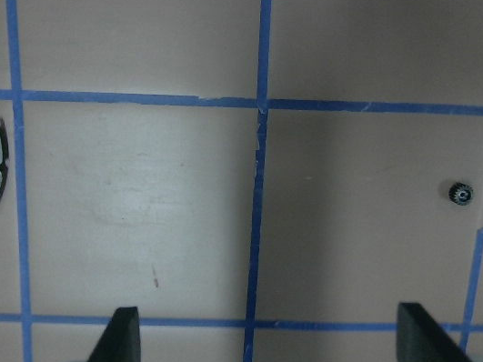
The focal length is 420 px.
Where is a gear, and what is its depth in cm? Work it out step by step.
Pixel: (461, 192)
Opposite edges: (449, 190), (472, 198)
Size in the image = sqrt((472 - 449)^2 + (198 - 190)^2) = 24 px
Physical size: about 2.6 cm
Depth = focal length * physical size / size in the image = 420 * 2.6 / 24 = 45.5 cm
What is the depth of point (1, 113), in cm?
41.6
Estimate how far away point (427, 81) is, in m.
0.42
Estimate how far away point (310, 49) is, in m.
0.41
